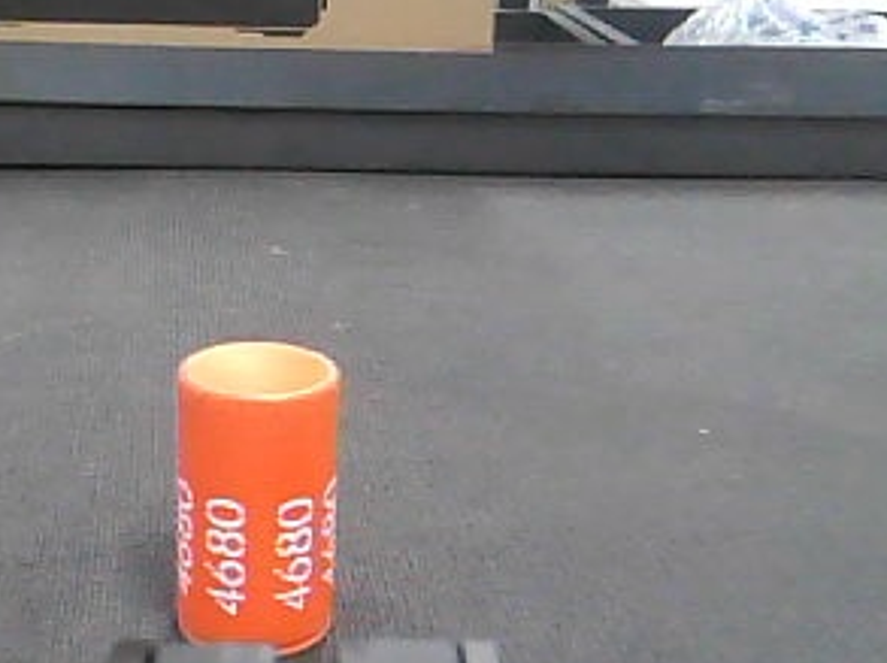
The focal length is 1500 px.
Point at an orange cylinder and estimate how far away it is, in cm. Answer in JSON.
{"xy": [255, 398], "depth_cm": 39.3}
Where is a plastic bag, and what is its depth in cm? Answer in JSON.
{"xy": [752, 19], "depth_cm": 152.1}
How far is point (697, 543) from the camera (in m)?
0.493
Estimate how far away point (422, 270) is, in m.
0.762
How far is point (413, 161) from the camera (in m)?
0.926
